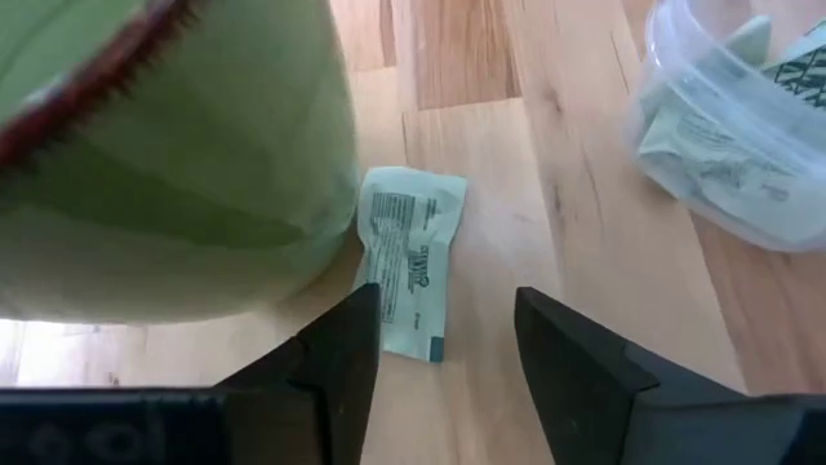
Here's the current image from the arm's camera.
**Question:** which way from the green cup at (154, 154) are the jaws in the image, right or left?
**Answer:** right

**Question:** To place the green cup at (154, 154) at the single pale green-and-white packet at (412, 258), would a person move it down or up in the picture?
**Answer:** down

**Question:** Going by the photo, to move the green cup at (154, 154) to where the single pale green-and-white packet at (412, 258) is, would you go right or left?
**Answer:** right

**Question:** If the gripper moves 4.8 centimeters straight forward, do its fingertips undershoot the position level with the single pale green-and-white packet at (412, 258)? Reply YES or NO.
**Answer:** NO

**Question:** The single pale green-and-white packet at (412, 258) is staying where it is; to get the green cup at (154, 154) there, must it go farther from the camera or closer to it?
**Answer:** farther

